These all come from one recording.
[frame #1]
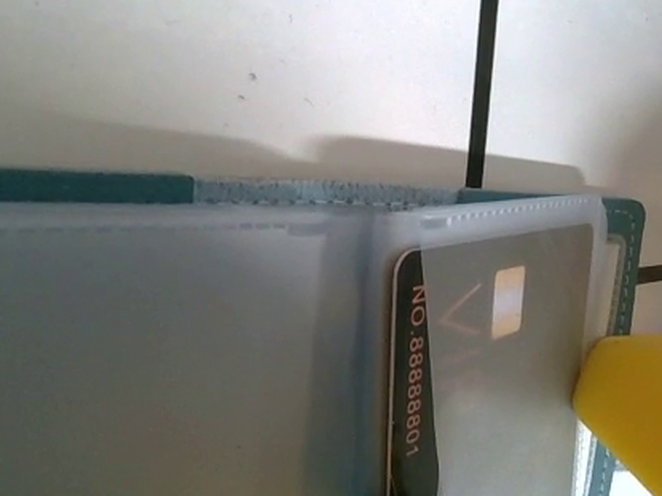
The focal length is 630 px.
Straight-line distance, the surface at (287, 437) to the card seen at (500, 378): 43 mm.
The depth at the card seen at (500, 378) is 109 mm.
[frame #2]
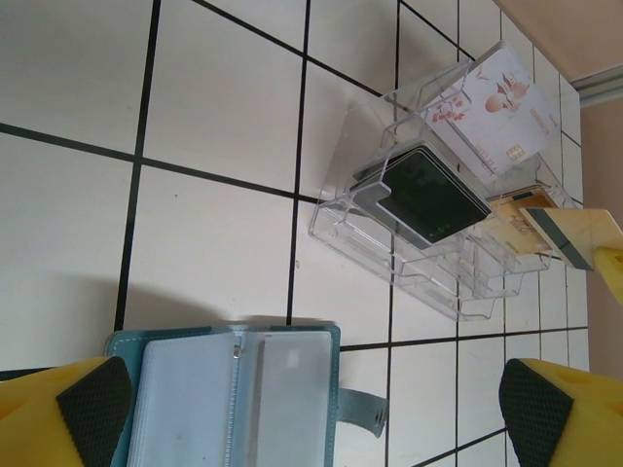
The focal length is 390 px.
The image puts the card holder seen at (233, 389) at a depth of 201 mm.
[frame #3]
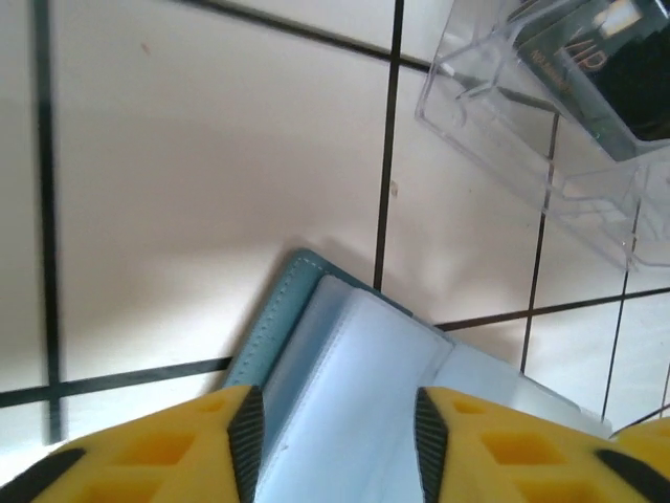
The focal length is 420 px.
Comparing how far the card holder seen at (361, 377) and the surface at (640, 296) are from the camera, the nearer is the card holder seen at (361, 377).
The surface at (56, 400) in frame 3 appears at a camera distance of 103 mm.
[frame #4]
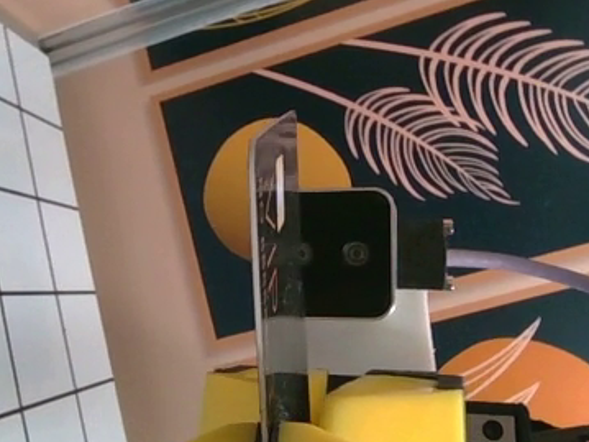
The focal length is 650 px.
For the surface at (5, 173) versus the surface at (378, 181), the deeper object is the surface at (378, 181).
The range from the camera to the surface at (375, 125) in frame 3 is 140 mm.
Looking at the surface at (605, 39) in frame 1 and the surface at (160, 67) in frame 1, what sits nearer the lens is the surface at (160, 67) in frame 1.
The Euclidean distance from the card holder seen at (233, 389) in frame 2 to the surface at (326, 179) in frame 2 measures 148 mm.
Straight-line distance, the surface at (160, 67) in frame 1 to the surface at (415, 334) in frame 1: 50 mm.
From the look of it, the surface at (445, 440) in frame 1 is 102 mm from the camera.
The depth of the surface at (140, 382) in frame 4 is 776 mm.
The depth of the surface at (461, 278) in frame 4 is 750 mm.
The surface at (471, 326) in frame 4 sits 744 mm from the camera.
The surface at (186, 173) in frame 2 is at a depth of 207 mm.
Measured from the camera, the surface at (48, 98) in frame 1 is 67 mm away.
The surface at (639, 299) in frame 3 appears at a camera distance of 273 mm.
